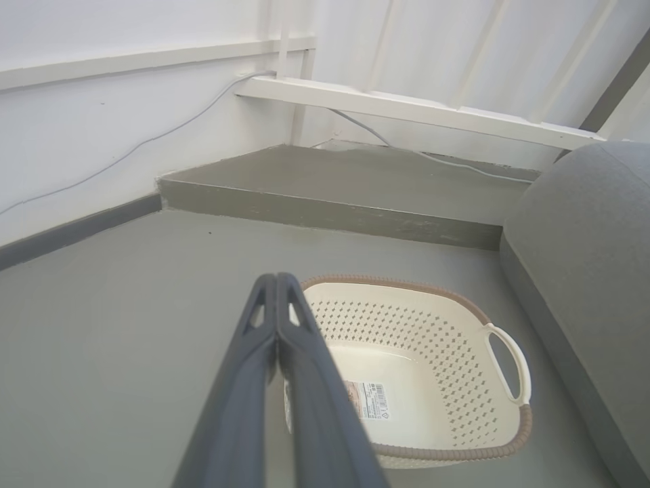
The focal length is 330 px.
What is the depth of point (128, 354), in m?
0.54
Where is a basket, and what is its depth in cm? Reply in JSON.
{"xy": [443, 417], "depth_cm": 51.3}
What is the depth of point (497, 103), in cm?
100.1
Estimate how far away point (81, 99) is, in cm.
53.6
